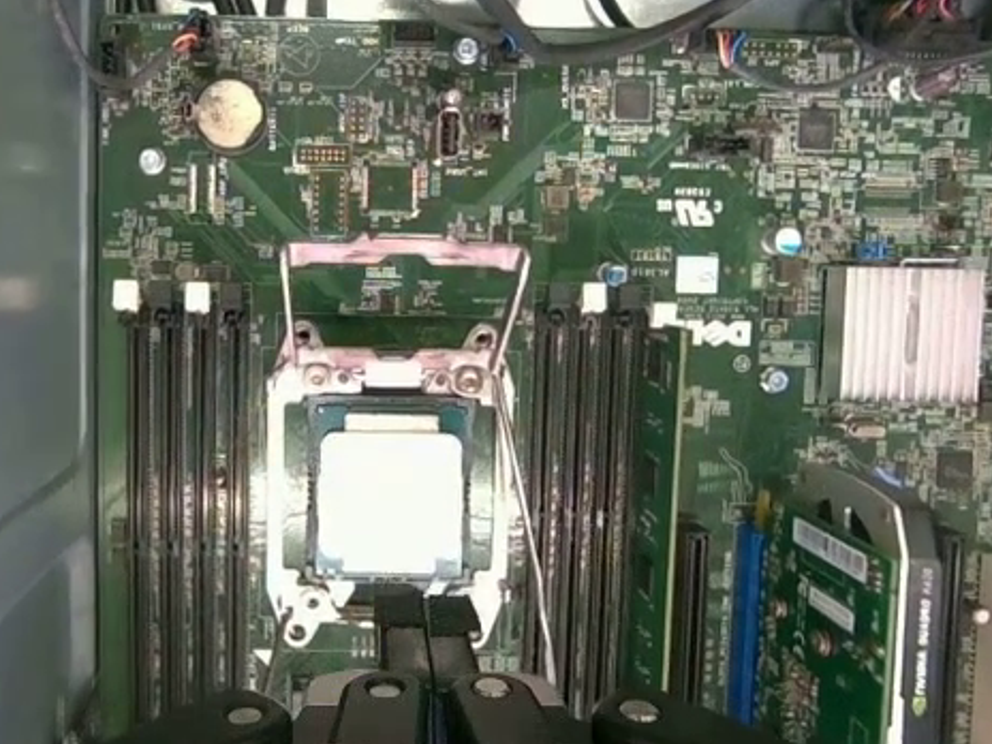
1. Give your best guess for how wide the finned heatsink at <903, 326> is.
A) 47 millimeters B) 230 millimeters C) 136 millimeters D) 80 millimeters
A) 47 millimeters
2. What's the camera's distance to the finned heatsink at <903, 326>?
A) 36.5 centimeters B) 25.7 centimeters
B) 25.7 centimeters
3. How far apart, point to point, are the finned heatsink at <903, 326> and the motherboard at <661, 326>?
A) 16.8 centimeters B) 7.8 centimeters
B) 7.8 centimeters
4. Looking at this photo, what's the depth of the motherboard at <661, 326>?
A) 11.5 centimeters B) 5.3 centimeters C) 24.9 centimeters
C) 24.9 centimeters
